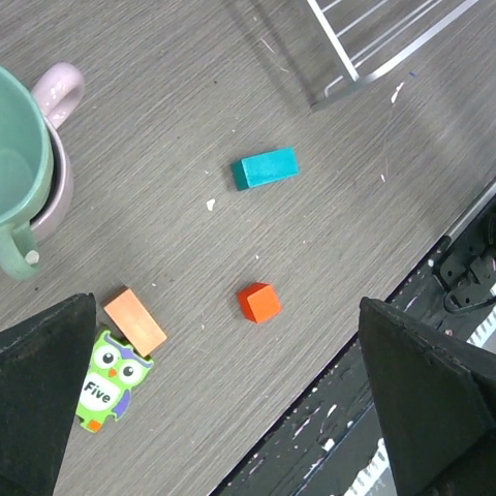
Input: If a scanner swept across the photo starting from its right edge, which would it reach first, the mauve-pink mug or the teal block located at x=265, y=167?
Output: The teal block
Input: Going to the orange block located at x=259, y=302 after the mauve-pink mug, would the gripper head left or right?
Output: Right
